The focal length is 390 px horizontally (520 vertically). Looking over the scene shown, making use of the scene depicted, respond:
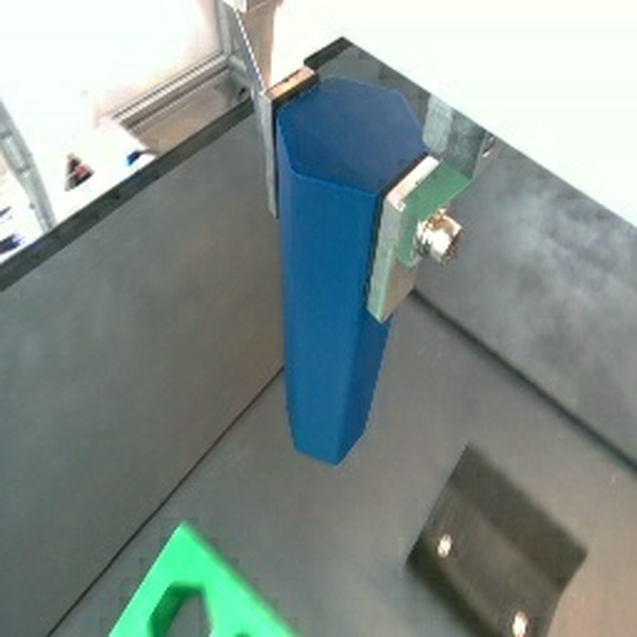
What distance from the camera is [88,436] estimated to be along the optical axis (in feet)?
1.194

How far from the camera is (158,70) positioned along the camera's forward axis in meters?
0.855

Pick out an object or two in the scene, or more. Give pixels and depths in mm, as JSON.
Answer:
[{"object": "dark floor", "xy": [269, 508], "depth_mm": 403}]

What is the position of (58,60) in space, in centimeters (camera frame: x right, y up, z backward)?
(-29.1, 22.5, -44.5)

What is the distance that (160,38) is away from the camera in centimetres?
83.5

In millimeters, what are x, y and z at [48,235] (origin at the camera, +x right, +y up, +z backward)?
(-257, 63, -377)

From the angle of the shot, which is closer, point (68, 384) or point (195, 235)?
point (68, 384)

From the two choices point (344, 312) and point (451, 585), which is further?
point (451, 585)

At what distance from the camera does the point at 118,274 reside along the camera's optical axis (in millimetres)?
377

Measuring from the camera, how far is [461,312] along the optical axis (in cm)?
49.7

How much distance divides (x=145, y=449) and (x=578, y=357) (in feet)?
1.561

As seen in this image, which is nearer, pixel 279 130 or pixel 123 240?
pixel 279 130

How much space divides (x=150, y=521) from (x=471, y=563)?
0.320 meters

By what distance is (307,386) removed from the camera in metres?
0.184

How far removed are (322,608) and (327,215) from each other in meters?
0.324

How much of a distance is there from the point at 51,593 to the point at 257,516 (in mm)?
190

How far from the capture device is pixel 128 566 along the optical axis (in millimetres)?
377

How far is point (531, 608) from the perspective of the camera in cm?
35.0
